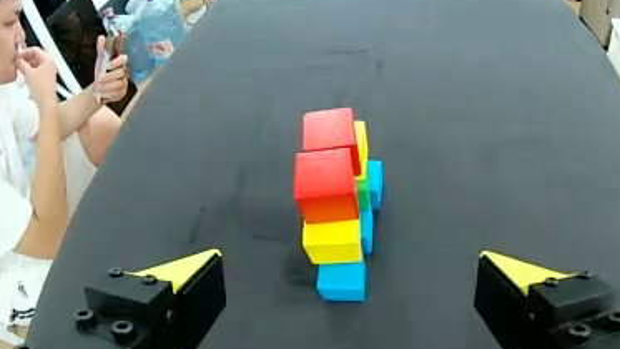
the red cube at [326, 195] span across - 3.1 centimetres.
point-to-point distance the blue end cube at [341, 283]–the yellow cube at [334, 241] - 5.8 centimetres.
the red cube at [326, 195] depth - 17.5 centimetres.
